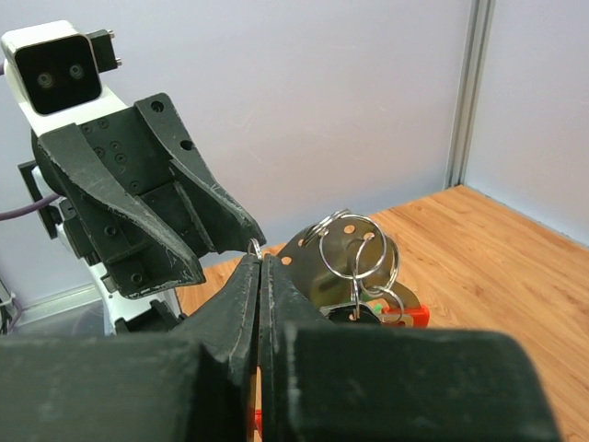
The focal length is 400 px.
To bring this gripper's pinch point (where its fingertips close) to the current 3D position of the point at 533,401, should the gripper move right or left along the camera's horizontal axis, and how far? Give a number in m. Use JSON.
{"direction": "right", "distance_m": 0.038}

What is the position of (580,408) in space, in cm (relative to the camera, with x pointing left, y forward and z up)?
(-33.9, 50.0, -22.3)

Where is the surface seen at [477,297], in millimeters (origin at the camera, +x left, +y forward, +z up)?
(-292, 661, -123)

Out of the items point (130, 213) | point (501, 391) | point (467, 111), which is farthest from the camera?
point (467, 111)

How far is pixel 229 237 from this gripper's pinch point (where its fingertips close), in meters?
0.048

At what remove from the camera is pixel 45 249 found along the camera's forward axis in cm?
67.1

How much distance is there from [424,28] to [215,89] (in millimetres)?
439

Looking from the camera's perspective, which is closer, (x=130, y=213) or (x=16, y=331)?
(x=130, y=213)

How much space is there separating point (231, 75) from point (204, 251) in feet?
1.725

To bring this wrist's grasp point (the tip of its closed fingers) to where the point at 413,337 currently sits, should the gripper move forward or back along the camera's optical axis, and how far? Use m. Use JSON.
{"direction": "back", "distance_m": 0.113}

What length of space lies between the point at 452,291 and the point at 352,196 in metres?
0.318

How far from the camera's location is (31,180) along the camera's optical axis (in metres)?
0.489

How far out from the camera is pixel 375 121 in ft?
2.780

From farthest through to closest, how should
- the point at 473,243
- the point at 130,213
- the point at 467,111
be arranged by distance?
1. the point at 467,111
2. the point at 473,243
3. the point at 130,213

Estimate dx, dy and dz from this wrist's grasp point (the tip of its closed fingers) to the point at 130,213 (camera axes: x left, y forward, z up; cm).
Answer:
(5.7, 2.8, 2.1)

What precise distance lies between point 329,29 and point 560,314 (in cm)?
59.6

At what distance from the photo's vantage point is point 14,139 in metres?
0.571

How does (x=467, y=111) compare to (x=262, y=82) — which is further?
(x=467, y=111)

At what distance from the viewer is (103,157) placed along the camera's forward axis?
0.214 meters

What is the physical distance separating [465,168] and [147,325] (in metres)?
0.829

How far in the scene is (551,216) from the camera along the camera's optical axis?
2.681 ft

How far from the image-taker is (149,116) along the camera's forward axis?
0.716 feet

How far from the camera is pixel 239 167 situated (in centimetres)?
75.9

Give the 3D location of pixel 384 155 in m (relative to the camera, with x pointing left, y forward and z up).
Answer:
(-0.197, 0.897, 0.147)

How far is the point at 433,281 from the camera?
70.0 cm

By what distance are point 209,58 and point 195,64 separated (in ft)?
0.085

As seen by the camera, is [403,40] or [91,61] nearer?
[91,61]
